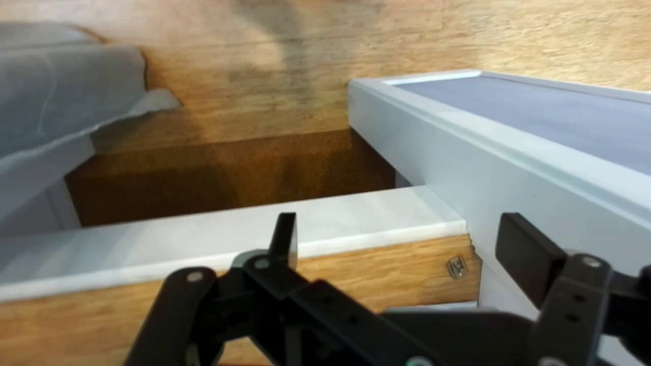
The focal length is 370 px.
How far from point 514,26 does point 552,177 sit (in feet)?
3.32

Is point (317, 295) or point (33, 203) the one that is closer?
point (317, 295)

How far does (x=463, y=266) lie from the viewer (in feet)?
1.69

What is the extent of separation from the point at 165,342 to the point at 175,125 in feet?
3.62

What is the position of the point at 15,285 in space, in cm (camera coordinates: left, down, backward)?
(35.7, 11.4, -42.6)

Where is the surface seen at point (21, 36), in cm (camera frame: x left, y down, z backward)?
(60.6, -29.6, -73.9)

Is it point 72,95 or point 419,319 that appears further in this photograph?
point 72,95

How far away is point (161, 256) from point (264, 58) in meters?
0.75

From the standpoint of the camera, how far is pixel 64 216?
1076 millimetres

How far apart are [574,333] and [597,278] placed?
1.49 inches

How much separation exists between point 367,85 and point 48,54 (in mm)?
659

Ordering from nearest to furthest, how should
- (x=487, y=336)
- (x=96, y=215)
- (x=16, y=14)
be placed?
(x=487, y=336) < (x=16, y=14) < (x=96, y=215)

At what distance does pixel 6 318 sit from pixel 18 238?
0.447 ft

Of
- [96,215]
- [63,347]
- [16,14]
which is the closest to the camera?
[63,347]

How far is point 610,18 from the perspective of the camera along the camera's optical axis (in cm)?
119.3

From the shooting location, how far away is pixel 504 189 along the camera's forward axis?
0.41 meters

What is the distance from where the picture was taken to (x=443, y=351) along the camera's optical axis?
84 mm

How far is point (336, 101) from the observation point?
1.14 meters

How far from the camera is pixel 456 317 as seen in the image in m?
0.10

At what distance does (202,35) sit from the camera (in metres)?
1.01

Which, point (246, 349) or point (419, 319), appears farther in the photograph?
point (246, 349)

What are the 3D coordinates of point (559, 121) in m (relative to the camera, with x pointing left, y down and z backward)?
(-0.349, -0.096, -0.562)

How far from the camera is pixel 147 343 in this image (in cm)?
8.4
